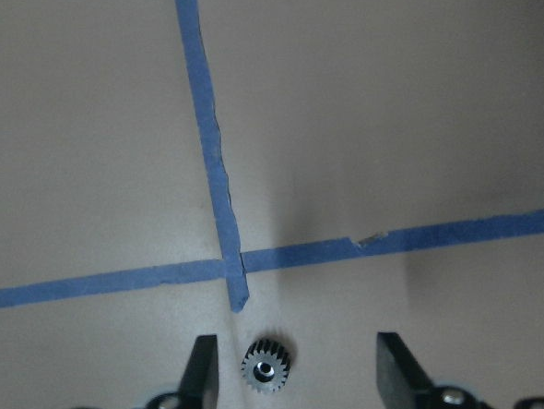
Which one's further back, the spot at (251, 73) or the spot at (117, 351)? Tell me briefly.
The spot at (117, 351) is more distant.
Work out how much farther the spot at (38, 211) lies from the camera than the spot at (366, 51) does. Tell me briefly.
3.3 centimetres.
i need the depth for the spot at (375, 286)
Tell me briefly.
About 19.3 centimetres from the camera.
